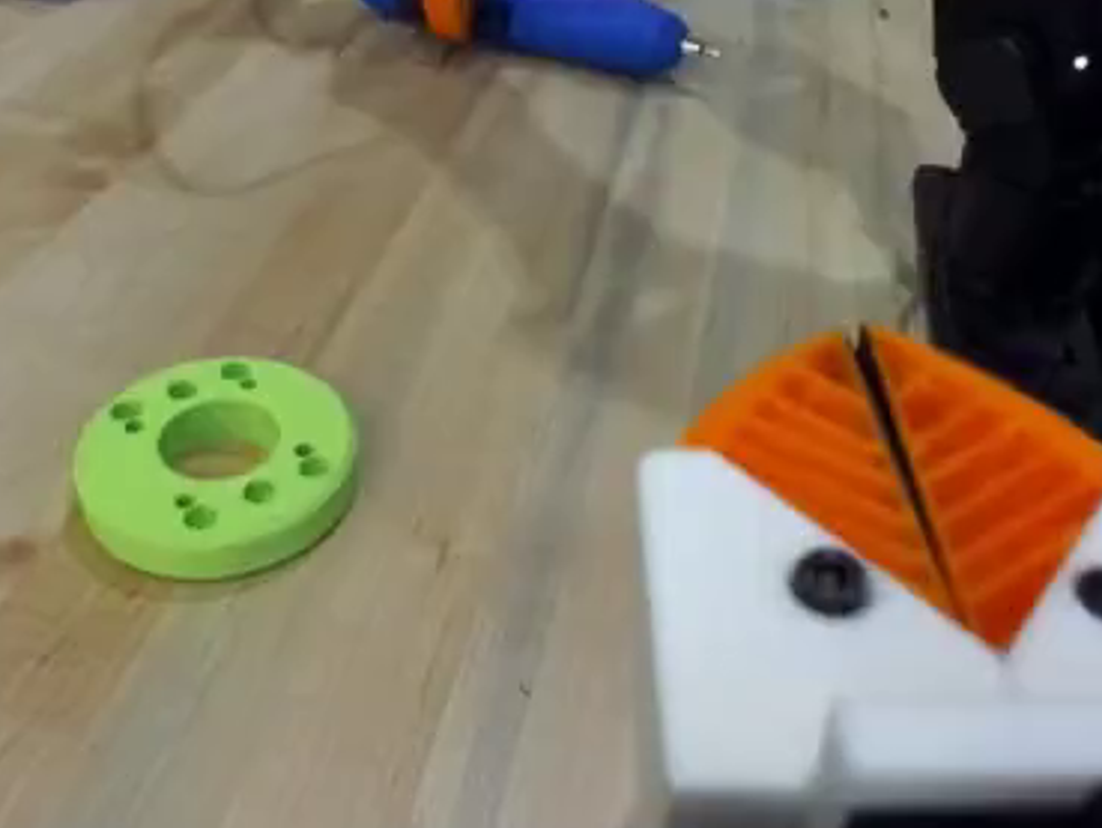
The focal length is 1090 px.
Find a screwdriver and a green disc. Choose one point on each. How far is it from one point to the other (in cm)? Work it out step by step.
Screwdriver: pixel (586, 25), depth ≈ 63.3 cm
Green disc: pixel (216, 455), depth ≈ 37.4 cm
Difference in the image plane ≈ 25.1 cm
Depth difference = 63.3 − 37.4 = 25.9 cm
Straight-line distance = √(difference in the image plane² + depth difference²) = √(25.1² + 25.9²) = 36.1 cm
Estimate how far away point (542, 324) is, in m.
0.455
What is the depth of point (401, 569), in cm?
34.6
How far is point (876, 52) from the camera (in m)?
0.730
